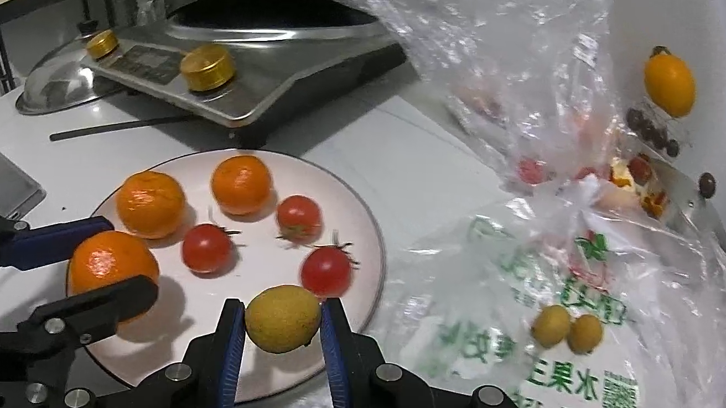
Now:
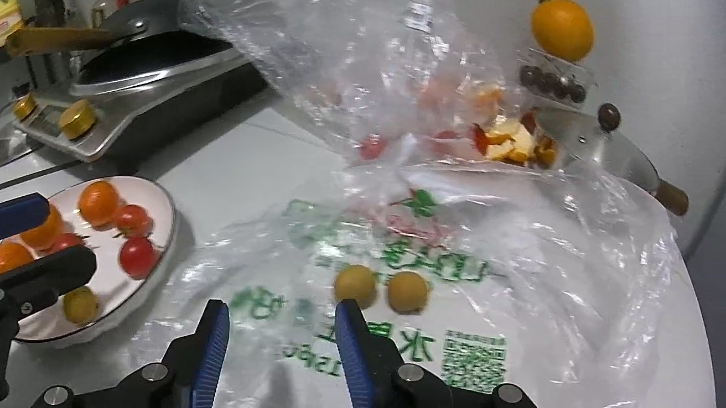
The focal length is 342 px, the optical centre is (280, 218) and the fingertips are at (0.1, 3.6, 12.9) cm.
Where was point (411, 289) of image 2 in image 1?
[597, 333]
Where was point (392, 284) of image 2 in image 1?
[577, 327]
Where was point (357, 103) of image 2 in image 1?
[526, 121]
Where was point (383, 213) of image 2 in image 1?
[563, 250]
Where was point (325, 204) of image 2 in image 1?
[509, 230]
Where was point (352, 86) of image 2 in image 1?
[523, 103]
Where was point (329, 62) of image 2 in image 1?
[495, 68]
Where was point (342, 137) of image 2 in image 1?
[495, 151]
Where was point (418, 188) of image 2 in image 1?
[596, 232]
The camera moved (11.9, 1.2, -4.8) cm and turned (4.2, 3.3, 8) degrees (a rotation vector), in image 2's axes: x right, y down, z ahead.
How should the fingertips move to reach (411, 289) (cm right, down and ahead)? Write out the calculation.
In image 1: (597, 333)
Lens distortion: too large to triangulate
Estimated depth ≈ 18.7 cm
Right of the camera ≈ 7.7 cm
Down from the camera ≈ 4.2 cm
Offset = (right, down, depth) − fingertips = (7.7, 4.2, 18.7) − (0.1, 3.6, 12.9) = (7.6, 0.6, 5.8) cm
Between the fingers? no
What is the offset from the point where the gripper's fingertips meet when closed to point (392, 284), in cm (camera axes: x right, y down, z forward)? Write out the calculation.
In image 1: (577, 327)
Lens distortion: too large to triangulate
Estimated depth ≈ 19.5 cm
Right of the camera ≈ 6.7 cm
Down from the camera ≈ 4.0 cm
Offset = (right, down, depth) − fingertips = (6.7, 4.0, 19.5) − (0.1, 3.6, 12.9) = (6.6, 0.4, 6.6) cm
Between the fingers? no
